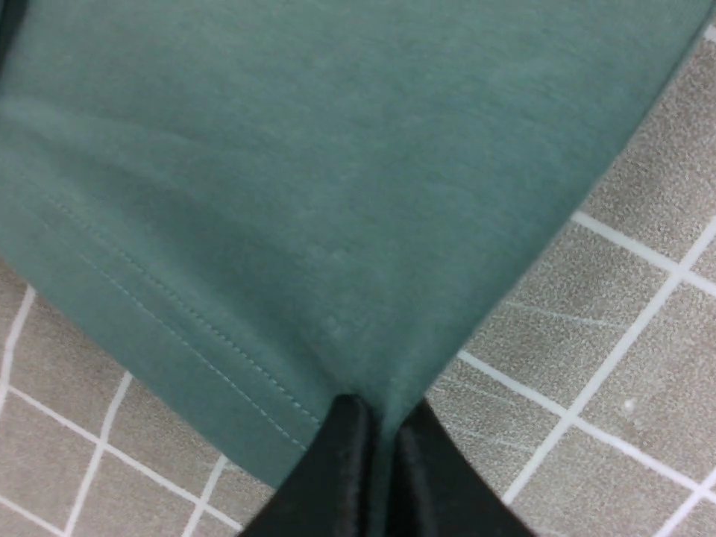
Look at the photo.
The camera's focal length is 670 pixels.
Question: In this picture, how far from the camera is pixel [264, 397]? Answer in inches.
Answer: 6.2 inches.

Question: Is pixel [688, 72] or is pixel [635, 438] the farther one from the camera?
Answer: Pixel [635, 438].

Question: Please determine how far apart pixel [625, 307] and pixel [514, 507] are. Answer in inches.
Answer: About 2.7 inches.

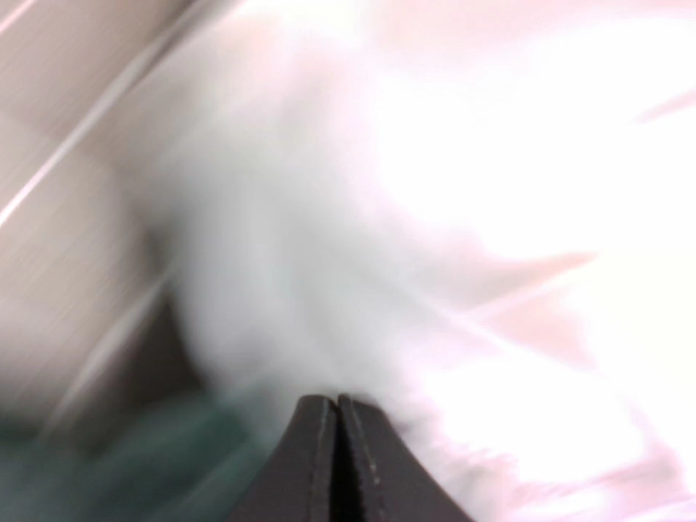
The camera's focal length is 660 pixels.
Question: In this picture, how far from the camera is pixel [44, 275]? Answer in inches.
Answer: 6.6 inches.

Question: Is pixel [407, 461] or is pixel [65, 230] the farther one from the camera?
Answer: Pixel [65, 230].

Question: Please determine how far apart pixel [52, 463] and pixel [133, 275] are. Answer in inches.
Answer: About 2.0 inches.

